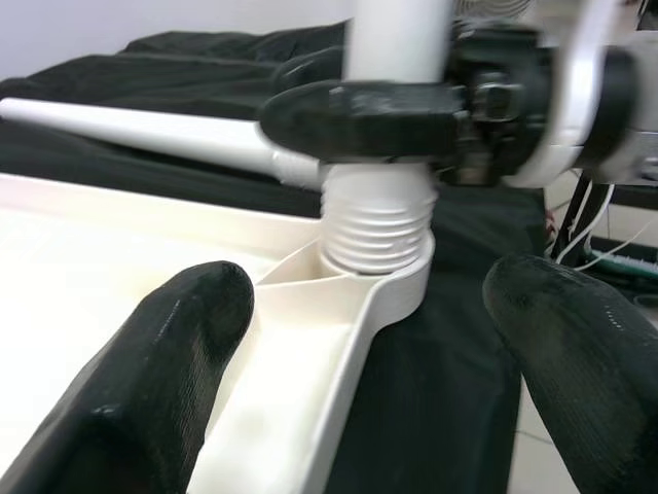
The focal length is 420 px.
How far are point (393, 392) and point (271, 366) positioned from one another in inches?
2.23

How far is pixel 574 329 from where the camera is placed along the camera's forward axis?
0.069m

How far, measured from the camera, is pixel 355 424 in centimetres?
17.7

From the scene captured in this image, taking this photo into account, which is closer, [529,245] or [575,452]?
[575,452]

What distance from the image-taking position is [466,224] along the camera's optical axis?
10.76 inches

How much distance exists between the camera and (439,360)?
198 mm

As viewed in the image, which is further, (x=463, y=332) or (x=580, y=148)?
(x=463, y=332)

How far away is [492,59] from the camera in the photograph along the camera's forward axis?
0.466ft

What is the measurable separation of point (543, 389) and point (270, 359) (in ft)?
0.452

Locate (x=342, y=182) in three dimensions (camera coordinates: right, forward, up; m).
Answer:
(0.004, 0.183, 0.029)

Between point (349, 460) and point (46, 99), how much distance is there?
1.849 feet

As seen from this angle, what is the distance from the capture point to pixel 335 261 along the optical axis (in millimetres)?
203

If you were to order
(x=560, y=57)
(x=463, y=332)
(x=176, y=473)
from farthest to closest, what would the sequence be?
1. (x=463, y=332)
2. (x=560, y=57)
3. (x=176, y=473)

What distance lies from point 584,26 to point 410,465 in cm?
17.0

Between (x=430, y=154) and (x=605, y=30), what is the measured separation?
6.7cm

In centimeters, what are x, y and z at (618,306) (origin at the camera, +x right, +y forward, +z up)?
(4.8, 7.0, -1.0)

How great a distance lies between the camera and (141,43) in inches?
24.21

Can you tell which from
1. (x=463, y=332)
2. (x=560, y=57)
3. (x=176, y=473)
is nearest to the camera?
(x=176, y=473)

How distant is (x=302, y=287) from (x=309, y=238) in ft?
0.166

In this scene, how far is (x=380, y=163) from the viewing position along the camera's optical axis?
16.1cm

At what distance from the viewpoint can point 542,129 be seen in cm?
14.6

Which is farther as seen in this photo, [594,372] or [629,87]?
[629,87]

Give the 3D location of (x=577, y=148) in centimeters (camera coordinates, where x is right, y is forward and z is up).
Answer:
(8.7, 14.8, 3.6)
